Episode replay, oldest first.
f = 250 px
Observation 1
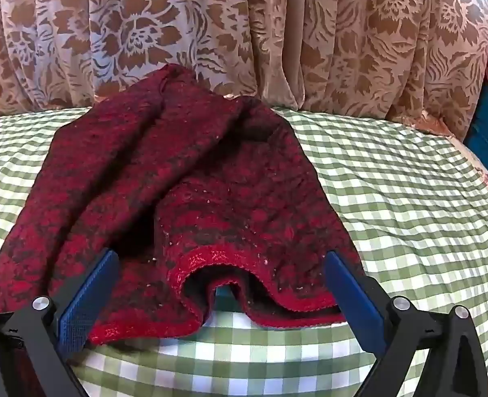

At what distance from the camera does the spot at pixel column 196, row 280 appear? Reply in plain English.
The spot at pixel column 196, row 280 has a depth from the camera of 14.7 cm.
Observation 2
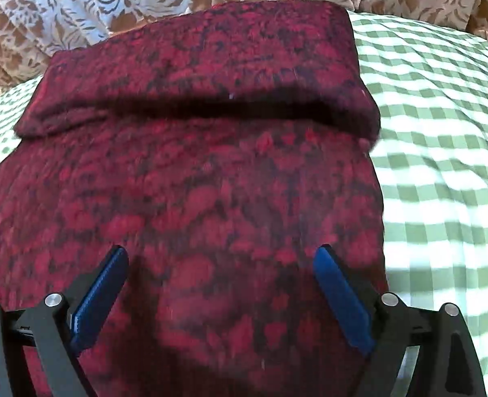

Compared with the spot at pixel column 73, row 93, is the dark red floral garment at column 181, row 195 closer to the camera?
yep
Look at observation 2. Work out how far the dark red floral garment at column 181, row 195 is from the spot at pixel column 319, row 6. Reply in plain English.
As the crow flies, the dark red floral garment at column 181, row 195 to the spot at pixel column 319, row 6 is 21.9 cm.
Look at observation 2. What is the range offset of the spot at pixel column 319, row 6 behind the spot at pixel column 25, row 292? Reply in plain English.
Along the optical axis, the spot at pixel column 319, row 6 is offset behind the spot at pixel column 25, row 292 by 7.3 cm.
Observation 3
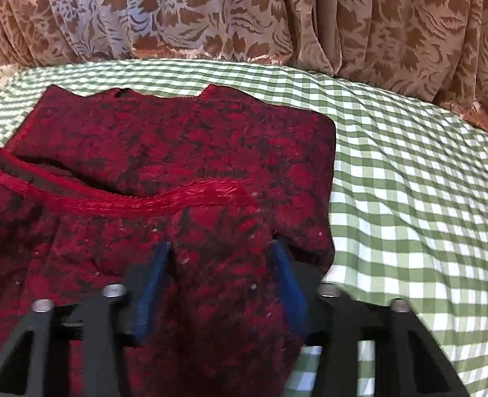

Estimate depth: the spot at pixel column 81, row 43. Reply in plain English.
The distance from the camera to the spot at pixel column 81, row 43 is 45.8 cm.
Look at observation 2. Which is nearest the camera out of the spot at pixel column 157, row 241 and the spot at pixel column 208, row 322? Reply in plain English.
From the camera's viewpoint, the closer of the spot at pixel column 157, row 241 and the spot at pixel column 208, row 322 is the spot at pixel column 208, row 322.
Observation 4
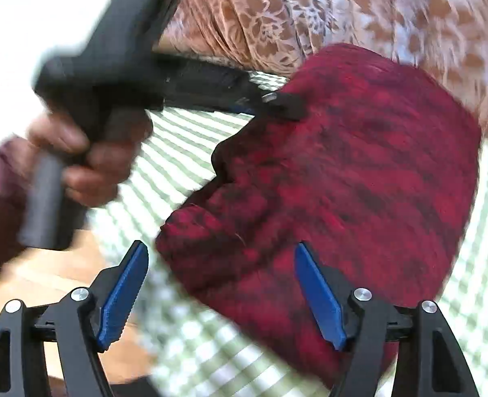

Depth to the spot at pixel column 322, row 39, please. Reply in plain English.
In this image, the depth of the spot at pixel column 322, row 39 is roughly 46.9 cm.
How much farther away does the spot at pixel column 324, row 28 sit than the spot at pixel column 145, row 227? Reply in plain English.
The offset in depth of the spot at pixel column 324, row 28 relative to the spot at pixel column 145, row 227 is 9.8 cm.
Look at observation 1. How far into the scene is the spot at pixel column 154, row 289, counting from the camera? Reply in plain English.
Along the camera's viewing axis, the spot at pixel column 154, row 289 is 16.5 cm out.
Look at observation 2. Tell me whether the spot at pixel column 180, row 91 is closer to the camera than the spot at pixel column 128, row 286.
nope
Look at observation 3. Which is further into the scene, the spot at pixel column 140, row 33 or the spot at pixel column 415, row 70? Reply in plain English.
Ranking the spot at pixel column 140, row 33 and the spot at pixel column 415, row 70 by depth, the farther comes out as the spot at pixel column 140, row 33.
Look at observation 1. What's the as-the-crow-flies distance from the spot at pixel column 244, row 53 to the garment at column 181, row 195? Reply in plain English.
The actual distance between the spot at pixel column 244, row 53 and the garment at column 181, row 195 is close to 36.7 cm.
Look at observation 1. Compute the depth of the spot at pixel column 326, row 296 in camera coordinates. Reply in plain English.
In camera coordinates, the spot at pixel column 326, row 296 has a depth of 17.2 cm.
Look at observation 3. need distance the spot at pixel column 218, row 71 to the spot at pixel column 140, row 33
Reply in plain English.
Taking depth into account, the spot at pixel column 218, row 71 and the spot at pixel column 140, row 33 are 24.2 cm apart.
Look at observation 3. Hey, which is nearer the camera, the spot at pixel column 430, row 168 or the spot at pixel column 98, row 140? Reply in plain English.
For the spot at pixel column 430, row 168 versus the spot at pixel column 98, row 140, closer to the camera is the spot at pixel column 98, row 140.
